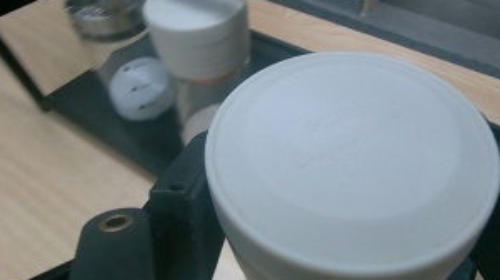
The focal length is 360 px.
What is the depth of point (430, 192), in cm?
6.5
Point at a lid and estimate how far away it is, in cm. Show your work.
Location: (195, 7)
Edges: (144, 11), (245, 11)
Size in the image = 245 - 144 = 101 px
Actual size: about 6.0 cm
Depth = focal length * actual size / size in the image = 360 * 6.0 / 101 = 21.4 cm
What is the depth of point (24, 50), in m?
0.434
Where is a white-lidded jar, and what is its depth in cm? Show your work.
Location: (352, 152)
Edges: (210, 188), (499, 188)
Size in the image = 499 - 210 = 289 px
Actual size: about 5.3 cm
Depth = focal length * actual size / size in the image = 360 * 5.3 / 289 = 6.6 cm
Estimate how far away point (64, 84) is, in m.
0.392
